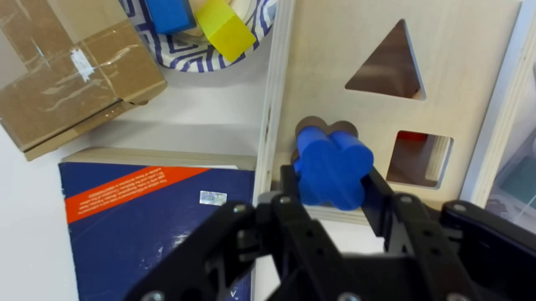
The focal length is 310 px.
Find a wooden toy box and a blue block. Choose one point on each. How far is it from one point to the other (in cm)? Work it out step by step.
Wooden toy box: pixel (385, 113), depth ≈ 18.5 cm
Blue block: pixel (333, 169), depth ≈ 15.2 cm
Offset across the image ≈ 5.0 cm
Depth offset = 18.5 - 15.2 = 3.3 cm
Straight-line distance = sqrt(offset across the image^2 + depth offset^2) = sqrt(5.0^2 + 3.3^2) = 6.0 cm
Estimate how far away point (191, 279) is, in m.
0.085
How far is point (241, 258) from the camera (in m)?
0.119
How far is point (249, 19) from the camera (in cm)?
28.4
